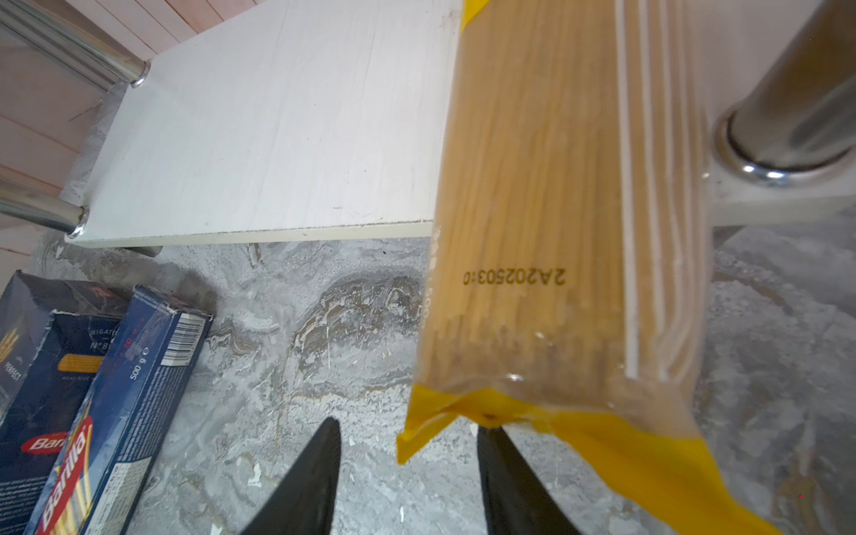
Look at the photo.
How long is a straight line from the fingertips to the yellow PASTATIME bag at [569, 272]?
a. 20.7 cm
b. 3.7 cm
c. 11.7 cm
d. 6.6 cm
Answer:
d.
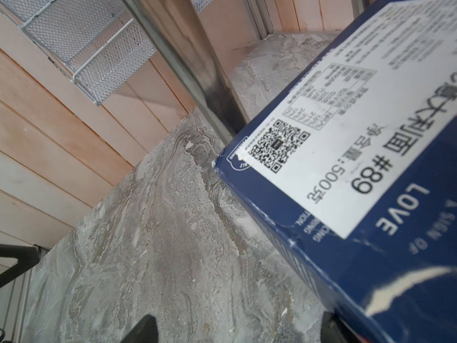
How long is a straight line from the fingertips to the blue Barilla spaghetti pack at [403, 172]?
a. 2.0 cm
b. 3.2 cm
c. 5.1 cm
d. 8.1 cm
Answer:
d.
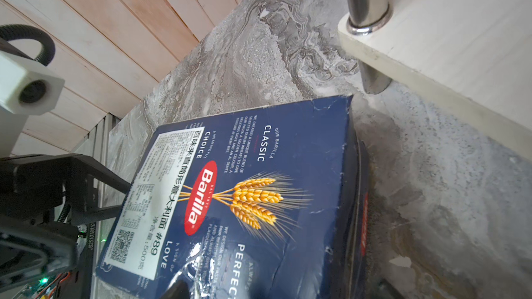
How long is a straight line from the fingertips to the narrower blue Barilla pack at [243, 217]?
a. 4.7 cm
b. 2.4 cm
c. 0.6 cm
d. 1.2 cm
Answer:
a.
